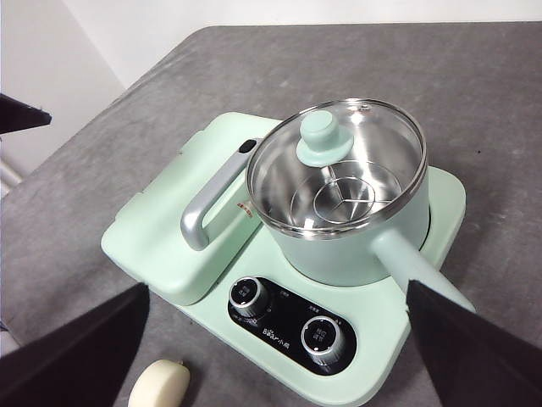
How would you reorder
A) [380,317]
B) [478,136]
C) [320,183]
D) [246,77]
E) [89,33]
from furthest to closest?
[89,33] → [246,77] → [478,136] → [320,183] → [380,317]

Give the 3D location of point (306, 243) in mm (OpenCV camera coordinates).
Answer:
(23, 33, 302)

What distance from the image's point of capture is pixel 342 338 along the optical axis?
310 mm

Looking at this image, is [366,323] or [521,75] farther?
[521,75]

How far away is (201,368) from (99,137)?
59.7cm

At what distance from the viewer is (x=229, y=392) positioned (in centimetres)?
37.8

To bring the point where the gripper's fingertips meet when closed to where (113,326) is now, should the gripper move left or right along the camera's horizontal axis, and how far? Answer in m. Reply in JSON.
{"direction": "left", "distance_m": 0.044}

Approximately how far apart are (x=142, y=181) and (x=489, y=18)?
24.91 inches

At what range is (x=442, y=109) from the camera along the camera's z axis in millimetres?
528

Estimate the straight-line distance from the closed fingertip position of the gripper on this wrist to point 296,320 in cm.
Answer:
23.0

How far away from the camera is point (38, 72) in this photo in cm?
133.4

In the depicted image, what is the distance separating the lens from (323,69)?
695mm

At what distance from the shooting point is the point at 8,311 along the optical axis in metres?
0.559

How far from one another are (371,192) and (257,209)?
0.106 m

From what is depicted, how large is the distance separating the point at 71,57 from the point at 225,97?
978 mm

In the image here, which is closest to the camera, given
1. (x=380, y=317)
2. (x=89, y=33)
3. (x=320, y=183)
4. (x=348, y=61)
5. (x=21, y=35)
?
(x=380, y=317)

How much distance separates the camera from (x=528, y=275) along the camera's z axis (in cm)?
35.4

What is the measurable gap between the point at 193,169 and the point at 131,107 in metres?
0.472

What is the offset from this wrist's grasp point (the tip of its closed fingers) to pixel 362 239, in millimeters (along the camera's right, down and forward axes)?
(63, -1, 167)

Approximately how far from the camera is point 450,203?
36.7cm

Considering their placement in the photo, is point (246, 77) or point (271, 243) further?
point (246, 77)

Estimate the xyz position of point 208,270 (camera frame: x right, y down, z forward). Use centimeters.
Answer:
(-7.0, 6.8, 38.5)

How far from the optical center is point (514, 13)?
0.592 metres

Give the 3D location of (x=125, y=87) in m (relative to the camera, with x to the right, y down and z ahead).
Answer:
(-0.626, -0.473, 1.582)

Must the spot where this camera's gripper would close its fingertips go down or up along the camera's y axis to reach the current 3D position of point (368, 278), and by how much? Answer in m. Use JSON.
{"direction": "down", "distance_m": 0.036}

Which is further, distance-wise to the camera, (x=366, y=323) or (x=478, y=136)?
(x=478, y=136)

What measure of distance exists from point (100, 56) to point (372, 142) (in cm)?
145.6
